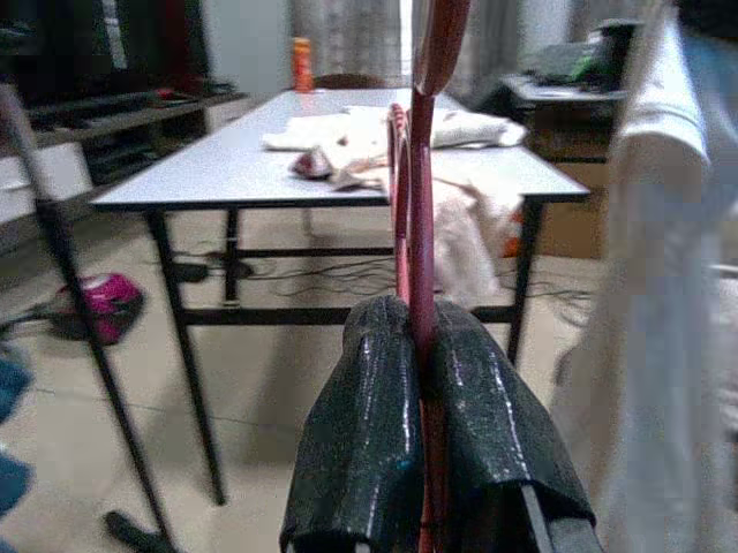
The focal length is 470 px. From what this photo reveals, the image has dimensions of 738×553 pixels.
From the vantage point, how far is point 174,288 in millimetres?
765

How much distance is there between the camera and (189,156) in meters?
0.888

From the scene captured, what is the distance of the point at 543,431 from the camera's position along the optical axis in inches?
2.38

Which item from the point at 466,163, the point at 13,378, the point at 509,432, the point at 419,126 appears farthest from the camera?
the point at 466,163

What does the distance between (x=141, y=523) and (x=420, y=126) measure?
108.6 centimetres

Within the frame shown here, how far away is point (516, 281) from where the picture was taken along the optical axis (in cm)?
76.6

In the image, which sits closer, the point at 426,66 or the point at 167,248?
the point at 426,66

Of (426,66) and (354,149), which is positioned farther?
(354,149)

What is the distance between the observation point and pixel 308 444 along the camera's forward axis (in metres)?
0.065

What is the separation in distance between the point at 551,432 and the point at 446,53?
0.185ft

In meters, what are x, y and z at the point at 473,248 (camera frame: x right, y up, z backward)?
(0.135, 0.037, -0.651)

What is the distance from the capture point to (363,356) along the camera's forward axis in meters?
0.074

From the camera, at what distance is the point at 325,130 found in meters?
0.951

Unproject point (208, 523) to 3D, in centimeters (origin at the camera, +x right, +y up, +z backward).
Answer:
(-33.3, -49.2, -91.9)

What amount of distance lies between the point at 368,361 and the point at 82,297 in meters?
0.661

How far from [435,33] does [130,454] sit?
0.816m

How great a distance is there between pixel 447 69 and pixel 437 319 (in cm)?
4.1

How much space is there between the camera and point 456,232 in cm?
64.4

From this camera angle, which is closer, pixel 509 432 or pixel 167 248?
pixel 509 432

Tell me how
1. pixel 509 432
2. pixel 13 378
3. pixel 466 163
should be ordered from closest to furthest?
pixel 509 432 < pixel 13 378 < pixel 466 163

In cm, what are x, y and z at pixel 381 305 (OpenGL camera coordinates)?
(0.1, -0.6, -8.7)

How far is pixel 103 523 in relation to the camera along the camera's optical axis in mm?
886
